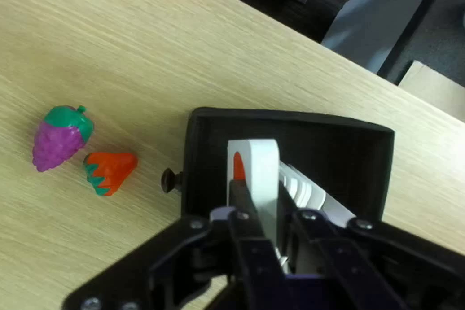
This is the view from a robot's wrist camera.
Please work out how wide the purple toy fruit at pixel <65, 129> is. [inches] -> It measures about 1.6 inches.
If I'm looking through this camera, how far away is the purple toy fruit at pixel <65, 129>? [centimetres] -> 29.3 centimetres from the camera.
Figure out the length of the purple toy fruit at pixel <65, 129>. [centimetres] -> It measures roughly 6.5 centimetres.
